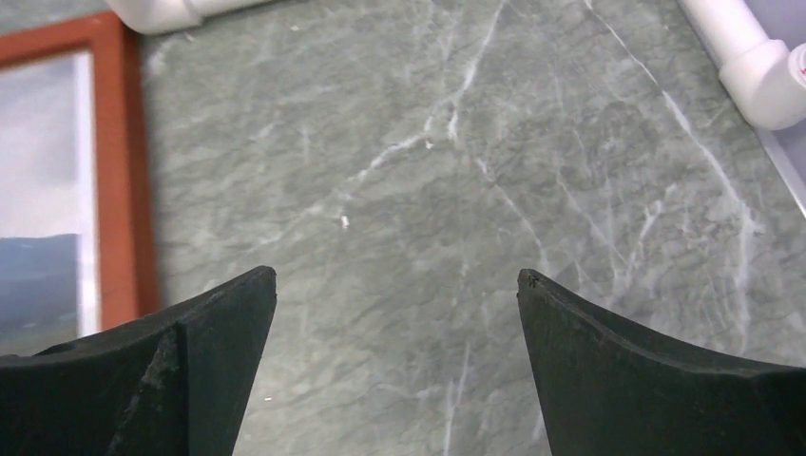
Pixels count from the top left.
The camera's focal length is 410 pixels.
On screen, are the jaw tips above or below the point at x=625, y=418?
above

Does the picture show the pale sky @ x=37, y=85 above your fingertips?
yes

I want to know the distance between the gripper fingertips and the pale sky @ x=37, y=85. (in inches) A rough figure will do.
12

